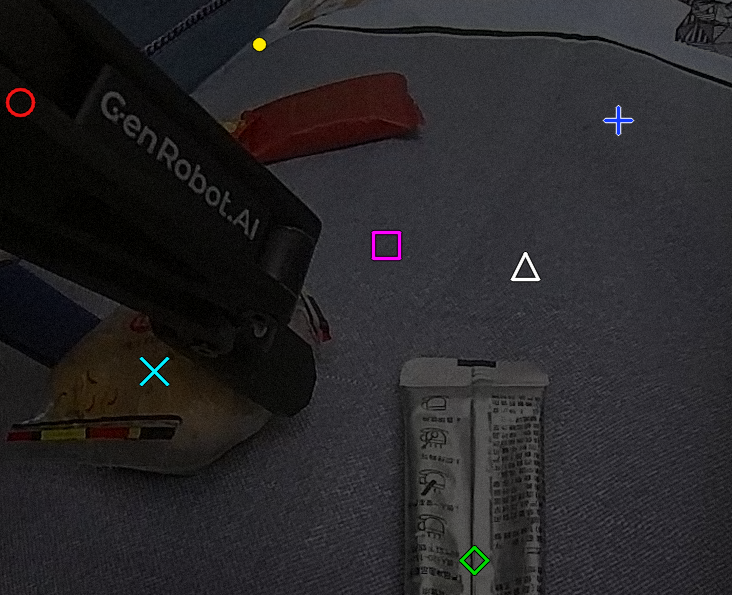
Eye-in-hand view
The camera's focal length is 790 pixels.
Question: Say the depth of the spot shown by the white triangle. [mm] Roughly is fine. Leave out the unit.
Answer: 259

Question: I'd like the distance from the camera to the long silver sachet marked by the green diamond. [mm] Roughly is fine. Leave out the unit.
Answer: 151

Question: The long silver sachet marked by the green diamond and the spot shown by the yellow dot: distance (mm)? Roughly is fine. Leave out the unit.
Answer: 376

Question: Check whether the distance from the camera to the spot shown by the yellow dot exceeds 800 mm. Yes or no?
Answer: No.

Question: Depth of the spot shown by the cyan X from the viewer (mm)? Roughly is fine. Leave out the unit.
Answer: 178

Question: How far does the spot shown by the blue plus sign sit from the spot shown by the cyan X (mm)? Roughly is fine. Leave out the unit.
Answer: 235

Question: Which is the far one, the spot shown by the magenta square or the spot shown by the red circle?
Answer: spot shown by the magenta square

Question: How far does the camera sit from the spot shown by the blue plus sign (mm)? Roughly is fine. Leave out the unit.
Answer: 327

